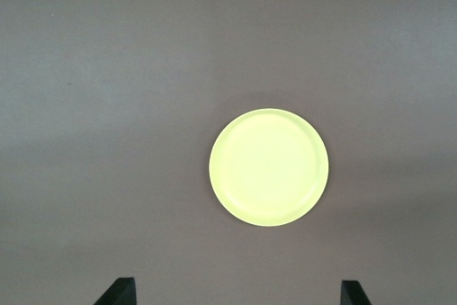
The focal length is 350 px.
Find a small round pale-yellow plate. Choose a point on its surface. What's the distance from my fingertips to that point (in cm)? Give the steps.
Where the fingertips would meet: at (242, 289), depth ≈ 16.4 cm
Small round pale-yellow plate: at (269, 165), depth ≈ 54.8 cm
Forward = object depth - fingertip depth = 54.8 - 16.4 = 38.4 cm
Right of the fingertips ≈ 1.8 cm
Down from the fingertips ≈ -5.4 cm
Straight-line distance = sqrt(forward^2 + right^2 + down^2) = sqrt(38.4^2 + 1.8^2 + (-5.4)^2) = 38.8 cm
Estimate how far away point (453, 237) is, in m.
0.576
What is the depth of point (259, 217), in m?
0.558
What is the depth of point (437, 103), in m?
0.546
